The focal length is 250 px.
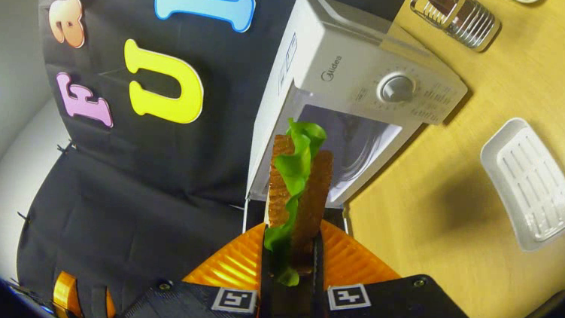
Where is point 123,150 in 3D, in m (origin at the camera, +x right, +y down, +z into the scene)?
(-0.726, -0.012, 0.925)

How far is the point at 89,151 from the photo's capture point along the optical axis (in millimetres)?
946

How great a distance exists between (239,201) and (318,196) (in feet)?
3.056

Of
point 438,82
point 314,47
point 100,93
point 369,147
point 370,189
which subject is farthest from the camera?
point 100,93

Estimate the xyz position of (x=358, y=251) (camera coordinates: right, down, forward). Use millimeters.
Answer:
(36, 52, 105)

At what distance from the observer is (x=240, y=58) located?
0.580 meters

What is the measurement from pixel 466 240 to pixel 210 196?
38.10 inches

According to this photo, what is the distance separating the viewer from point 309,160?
0.119m

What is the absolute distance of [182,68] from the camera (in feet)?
1.957

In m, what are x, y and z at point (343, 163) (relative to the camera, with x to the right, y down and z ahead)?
(0.128, 0.012, 0.500)

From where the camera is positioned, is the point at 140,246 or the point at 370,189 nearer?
the point at 370,189

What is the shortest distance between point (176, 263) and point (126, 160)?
68.8 centimetres

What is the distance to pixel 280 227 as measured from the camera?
117 mm

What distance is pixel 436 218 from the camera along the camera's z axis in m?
0.293

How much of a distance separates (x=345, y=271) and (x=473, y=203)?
0.852ft

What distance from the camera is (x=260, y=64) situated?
1.940 feet

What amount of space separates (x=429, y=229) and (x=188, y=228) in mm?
1035

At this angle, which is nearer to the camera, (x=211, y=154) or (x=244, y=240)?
(x=244, y=240)

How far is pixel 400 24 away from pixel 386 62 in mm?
326

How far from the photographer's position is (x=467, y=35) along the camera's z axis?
0.198 m

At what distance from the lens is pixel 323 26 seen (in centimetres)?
19.6

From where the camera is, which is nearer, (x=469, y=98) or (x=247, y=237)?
(x=247, y=237)

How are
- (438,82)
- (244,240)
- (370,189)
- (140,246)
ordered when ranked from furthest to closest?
1. (140,246)
2. (370,189)
3. (438,82)
4. (244,240)
